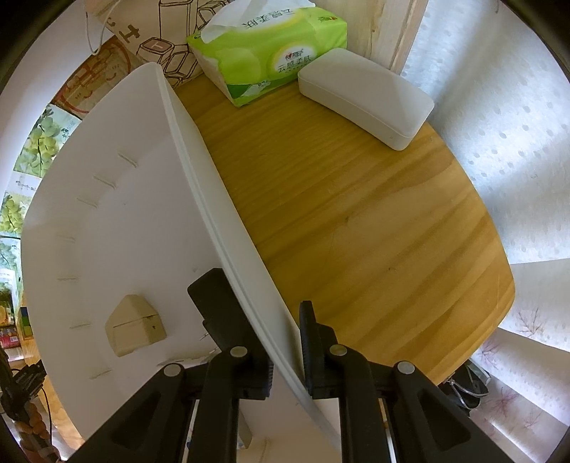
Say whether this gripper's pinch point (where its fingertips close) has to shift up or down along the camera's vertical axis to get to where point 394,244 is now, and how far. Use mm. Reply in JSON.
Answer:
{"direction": "up", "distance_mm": 40}

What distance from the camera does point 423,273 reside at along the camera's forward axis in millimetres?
152

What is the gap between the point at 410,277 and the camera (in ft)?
0.502

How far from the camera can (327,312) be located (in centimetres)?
15.7

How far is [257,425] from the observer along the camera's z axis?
0.143 metres

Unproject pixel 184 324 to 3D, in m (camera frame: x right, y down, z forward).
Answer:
(-0.082, 0.060, 0.154)

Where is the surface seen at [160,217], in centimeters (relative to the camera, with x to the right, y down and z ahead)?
(-10.8, -2.7, 16.4)

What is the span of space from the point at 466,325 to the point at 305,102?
0.830ft

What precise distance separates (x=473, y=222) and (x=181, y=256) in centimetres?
25.7

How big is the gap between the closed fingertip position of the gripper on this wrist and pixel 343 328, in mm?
53

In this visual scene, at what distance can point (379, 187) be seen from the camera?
160 millimetres

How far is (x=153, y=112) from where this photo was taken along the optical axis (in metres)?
0.146

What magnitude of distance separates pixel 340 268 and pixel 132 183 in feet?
0.684

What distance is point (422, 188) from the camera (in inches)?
6.18

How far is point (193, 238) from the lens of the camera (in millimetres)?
159

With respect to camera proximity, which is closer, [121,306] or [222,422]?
[222,422]

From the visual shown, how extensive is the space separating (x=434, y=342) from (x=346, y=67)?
0.251 meters

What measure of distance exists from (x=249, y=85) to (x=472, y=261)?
25.5 centimetres

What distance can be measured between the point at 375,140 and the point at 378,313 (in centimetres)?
14.3

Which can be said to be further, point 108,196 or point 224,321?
point 108,196

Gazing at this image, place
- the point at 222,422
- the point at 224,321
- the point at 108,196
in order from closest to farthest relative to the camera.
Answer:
the point at 222,422 < the point at 224,321 < the point at 108,196

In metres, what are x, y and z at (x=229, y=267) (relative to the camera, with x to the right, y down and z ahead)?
(-0.020, 0.006, 0.075)

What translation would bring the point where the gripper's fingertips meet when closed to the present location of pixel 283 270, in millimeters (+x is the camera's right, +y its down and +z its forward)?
(-5, -21, 33)

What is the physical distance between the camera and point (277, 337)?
0.258 feet

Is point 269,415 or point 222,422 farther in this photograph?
point 269,415

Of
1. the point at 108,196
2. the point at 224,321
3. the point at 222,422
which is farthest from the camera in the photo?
the point at 108,196

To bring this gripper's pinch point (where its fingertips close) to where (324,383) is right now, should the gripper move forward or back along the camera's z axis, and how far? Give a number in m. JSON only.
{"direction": "back", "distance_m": 0.064}
